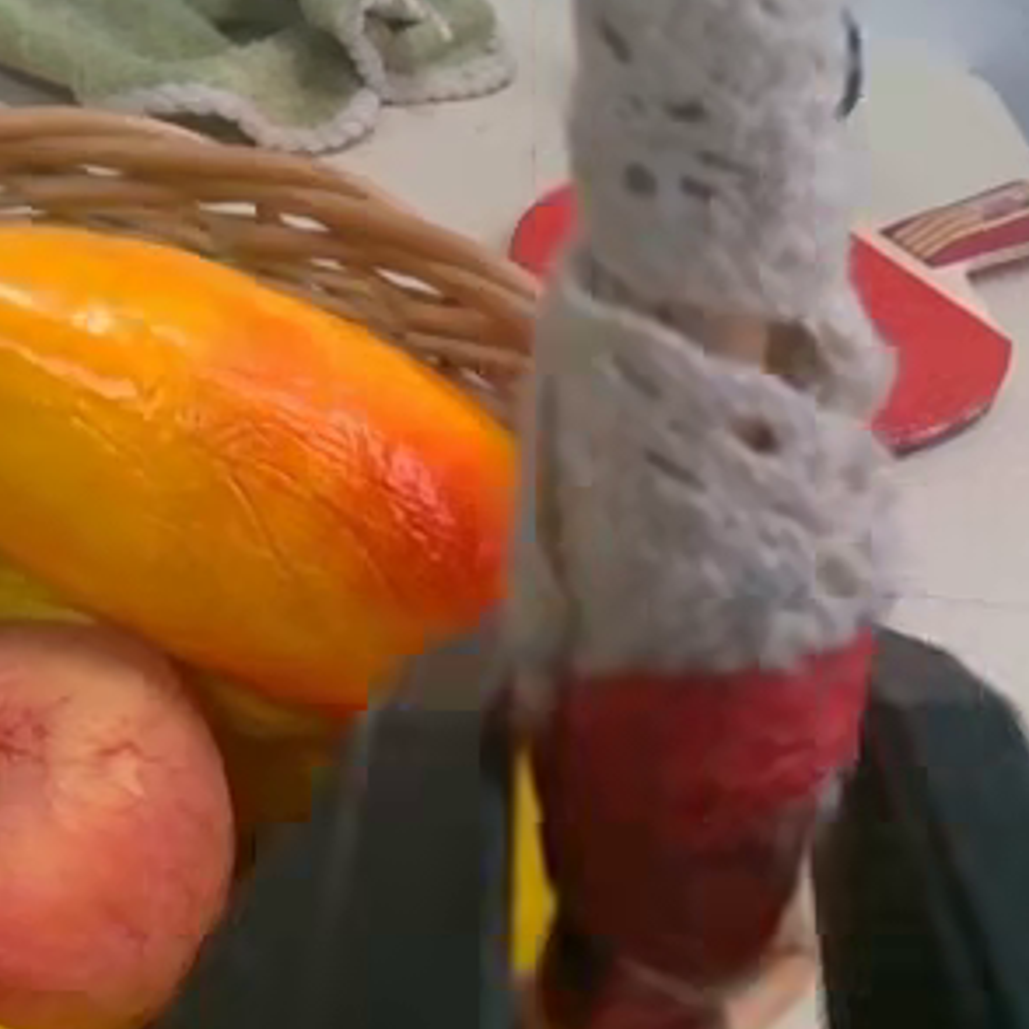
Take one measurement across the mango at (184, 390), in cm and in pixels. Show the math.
True size ≈ 4.7 cm
Opposite edges: (78, 603), (243, 274)
Size in pixels = √((243 − 78)² + (603 − 274)²) = 368 px
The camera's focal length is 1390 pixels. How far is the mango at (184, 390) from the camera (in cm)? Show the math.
Depth = focal length × true size ÷ size in pixels = 1390 × 4.7 ÷ 368 = 17.8 cm
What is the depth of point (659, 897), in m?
0.08
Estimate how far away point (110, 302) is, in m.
0.17
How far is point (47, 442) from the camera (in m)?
0.17
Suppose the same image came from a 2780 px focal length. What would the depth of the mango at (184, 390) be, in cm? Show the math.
Depth = focal length × true size ÷ size in pixels = 2780 × 4.7 ÷ 368 = 35.5 cm
